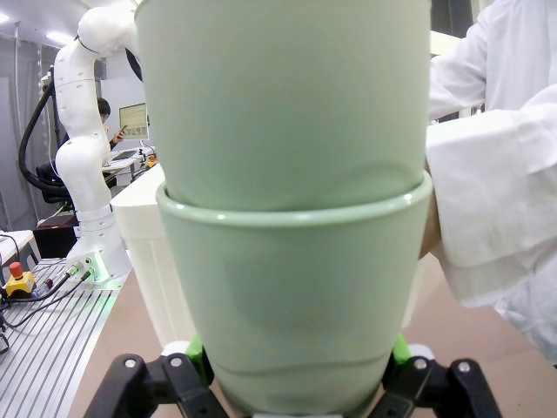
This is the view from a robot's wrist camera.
**Tell me whether the spot at pixel [75, 100] is closer to the camera than the spot at pixel [26, 193].**
Yes

**Tell me whether the spot at pixel [274, 369] is closer to the camera than the spot at pixel [58, 43].**
Yes

**Tell me whether the spot at pixel [23, 348] is closer to the camera than the spot at pixel [43, 115].**
Yes

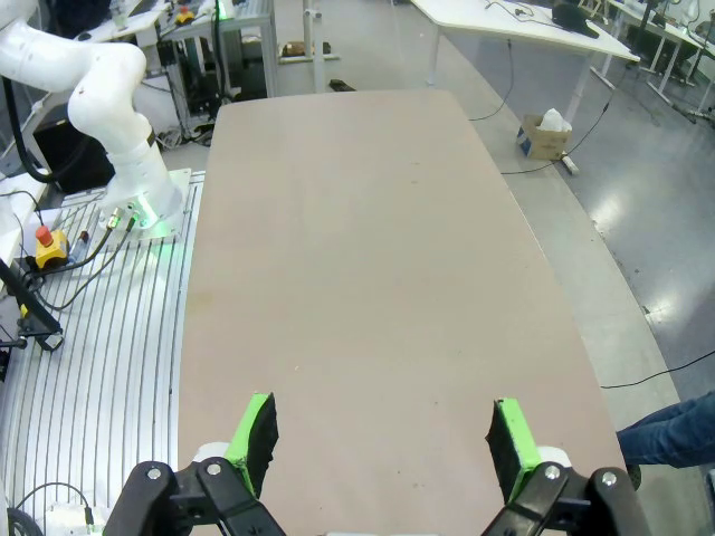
**Tell me whether the spot at pixel [239, 210] is closer to the camera than the spot at pixel [141, 493].**
No

**Tell me whether the spot at pixel [678, 362] is closer to the camera than the spot at pixel [320, 143].**
No

**Tell me whether the spot at pixel [291, 367] is closer to the camera than the spot at pixel [131, 121].**
Yes

